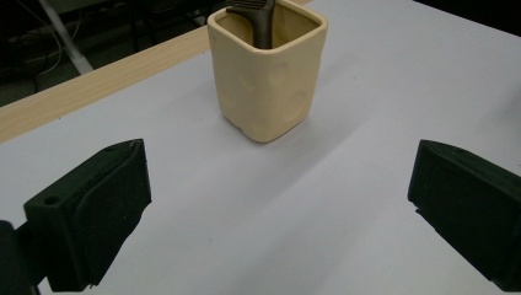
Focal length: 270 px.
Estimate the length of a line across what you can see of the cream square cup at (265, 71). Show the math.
Actual size ≈ 9.7 cm
Endpoints: (215, 78), (319, 65)
Apparent size = √((319 - 215)² + (78 - 65)²) = 105 px
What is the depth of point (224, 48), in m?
0.220
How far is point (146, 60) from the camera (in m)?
0.408
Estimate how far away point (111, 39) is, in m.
1.635
